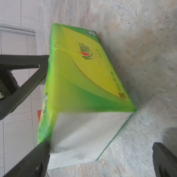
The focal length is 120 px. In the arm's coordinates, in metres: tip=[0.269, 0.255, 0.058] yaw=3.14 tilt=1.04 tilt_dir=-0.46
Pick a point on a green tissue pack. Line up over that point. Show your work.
Green tissue pack: pixel (86, 71)
Spot straight below the gripper: (138, 131)
Gap right in the image ≈ -0.019 m
Gap up in the image ≈ 0.057 m
Image right, in the arm's axes = (cos(yaw), sin(yaw)) = (cos(3.14), sin(3.14)) = (-1.000, 0.002)
Image up, in the arm's axes = (-sin(yaw), cos(yaw)) = (-0.002, -1.000)
Move = gap right × image right + gap up × image up = -0.019 × (-1.000, 0.002) + 0.057 × (-0.002, -1.000) = (0.019, -0.057) m
New position = tip + move = (0.269, 0.255) + (0.019, -0.057) = (0.288, 0.198) m
Length of the move = √(0.019² + (-0.057)²) = 0.060 m
Already lined up (within 0.02 m)? 0.060 ≥ 0.02, so no
